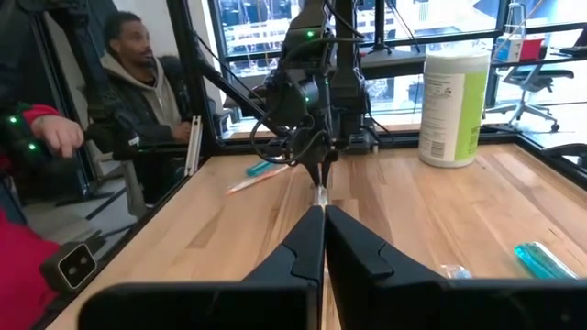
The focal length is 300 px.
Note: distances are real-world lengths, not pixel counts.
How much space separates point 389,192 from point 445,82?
0.223 meters

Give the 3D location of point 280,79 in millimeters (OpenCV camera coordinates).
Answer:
(-27, -120, 417)

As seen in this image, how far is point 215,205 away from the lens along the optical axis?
54.1cm

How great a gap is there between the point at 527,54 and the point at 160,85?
2262 mm

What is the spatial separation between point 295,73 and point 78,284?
40.0 centimetres

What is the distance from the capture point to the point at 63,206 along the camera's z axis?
7.817 ft

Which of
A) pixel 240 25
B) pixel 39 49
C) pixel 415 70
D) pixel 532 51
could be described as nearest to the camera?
pixel 415 70

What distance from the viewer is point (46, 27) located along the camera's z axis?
7.177 feet

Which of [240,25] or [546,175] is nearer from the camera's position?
[546,175]

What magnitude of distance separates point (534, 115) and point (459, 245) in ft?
11.909

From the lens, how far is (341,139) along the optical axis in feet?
2.338

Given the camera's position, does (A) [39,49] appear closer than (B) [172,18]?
No

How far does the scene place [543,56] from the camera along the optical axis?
6.453 feet

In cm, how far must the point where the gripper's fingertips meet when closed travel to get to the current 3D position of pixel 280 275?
5.3

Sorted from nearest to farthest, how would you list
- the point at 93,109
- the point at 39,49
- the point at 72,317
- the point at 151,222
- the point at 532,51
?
the point at 72,317
the point at 151,222
the point at 93,109
the point at 532,51
the point at 39,49

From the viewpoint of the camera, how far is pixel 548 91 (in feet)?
9.980

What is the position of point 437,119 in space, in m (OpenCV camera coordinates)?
(0.263, -0.086, 0.562)

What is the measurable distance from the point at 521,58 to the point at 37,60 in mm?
3418

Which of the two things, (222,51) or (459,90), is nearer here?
(459,90)

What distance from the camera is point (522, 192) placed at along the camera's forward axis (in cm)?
48.4

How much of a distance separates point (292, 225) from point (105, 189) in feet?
9.034

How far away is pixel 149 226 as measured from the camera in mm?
499

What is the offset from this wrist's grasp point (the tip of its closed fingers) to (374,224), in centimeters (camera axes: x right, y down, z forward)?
(10.3, 7.2, 34.1)

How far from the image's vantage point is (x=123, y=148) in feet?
2.618

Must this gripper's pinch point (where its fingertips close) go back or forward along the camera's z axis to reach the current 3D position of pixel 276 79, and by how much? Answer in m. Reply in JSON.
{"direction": "forward", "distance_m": 0.310}

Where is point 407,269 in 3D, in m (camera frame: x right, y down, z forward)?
(0.022, 0.022, 0.061)

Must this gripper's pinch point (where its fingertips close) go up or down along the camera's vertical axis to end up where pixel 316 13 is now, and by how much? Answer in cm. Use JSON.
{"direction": "up", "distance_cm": 25.7}
